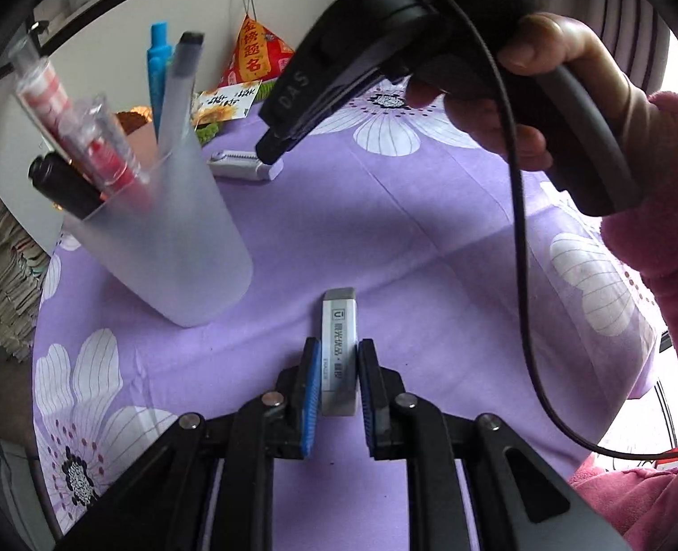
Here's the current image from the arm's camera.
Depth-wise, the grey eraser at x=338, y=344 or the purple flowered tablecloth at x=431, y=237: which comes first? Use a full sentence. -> Checking the grey eraser at x=338, y=344 against the purple flowered tablecloth at x=431, y=237, the one with less depth is the grey eraser.
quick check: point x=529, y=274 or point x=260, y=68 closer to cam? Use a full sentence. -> Weighing point x=529, y=274 against point x=260, y=68 for camera distance, the nearer is point x=529, y=274.
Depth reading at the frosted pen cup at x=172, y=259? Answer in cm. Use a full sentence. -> The frosted pen cup at x=172, y=259 appears at a camera distance of 10.3 cm.
